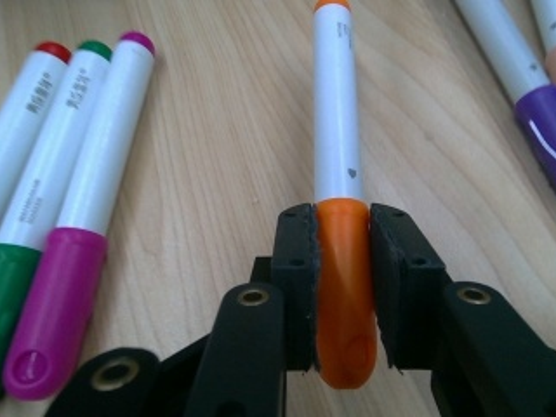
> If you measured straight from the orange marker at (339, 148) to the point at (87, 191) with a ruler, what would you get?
Roughly 8.1 centimetres in a straight line.
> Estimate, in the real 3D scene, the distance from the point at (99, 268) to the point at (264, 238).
That's roughly 5.3 centimetres.
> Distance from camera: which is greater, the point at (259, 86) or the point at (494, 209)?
The point at (259, 86) is the more distant one.
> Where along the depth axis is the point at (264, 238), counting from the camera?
Estimated at 13.3 centimetres.
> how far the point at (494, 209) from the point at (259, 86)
Straight line: 10.6 centimetres.
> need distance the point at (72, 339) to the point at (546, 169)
17.1 centimetres
